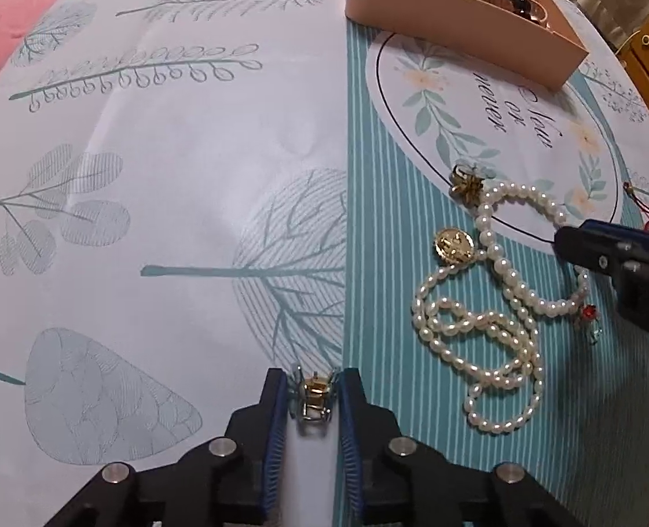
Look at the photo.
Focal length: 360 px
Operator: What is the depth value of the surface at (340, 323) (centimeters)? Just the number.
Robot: 13.9
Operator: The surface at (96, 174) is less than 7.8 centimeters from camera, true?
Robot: no
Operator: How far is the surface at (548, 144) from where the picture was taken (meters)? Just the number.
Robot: 0.191
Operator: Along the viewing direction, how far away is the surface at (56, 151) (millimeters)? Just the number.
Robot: 152
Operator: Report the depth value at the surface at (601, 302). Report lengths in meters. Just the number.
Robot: 0.158
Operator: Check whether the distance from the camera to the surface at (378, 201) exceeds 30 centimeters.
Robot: no
